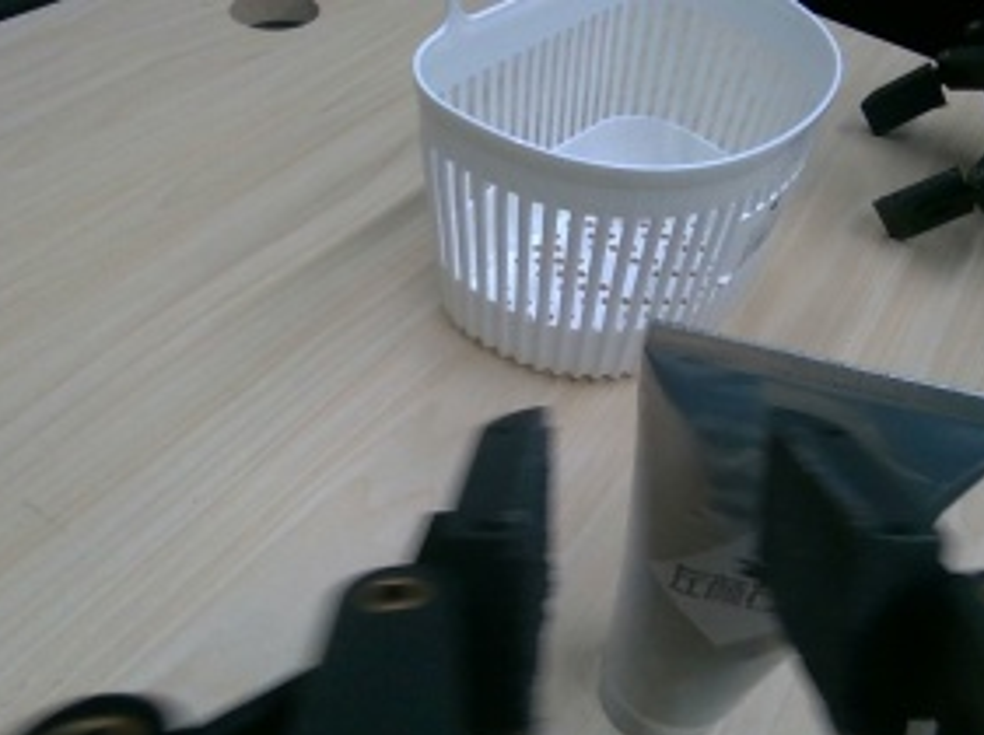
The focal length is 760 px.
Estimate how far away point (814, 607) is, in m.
0.085
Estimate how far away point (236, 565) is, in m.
0.233
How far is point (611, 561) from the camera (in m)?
0.250
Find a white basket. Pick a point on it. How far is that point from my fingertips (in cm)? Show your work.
Where the fingertips would meet: pixel (656, 470), depth ≈ 11.4 cm
White basket: pixel (621, 113), depth ≈ 35.2 cm
Forward = object depth - fingertip depth = 35.2 - 11.4 = 23.8 cm
Right of the fingertips ≈ 0.4 cm
Down from the fingertips ≈ -15.0 cm
Straight-line distance = sqrt(forward^2 + right^2 + down^2) = sqrt(23.8^2 + 0.4^2 + (-15.0)^2) = 28.1 cm
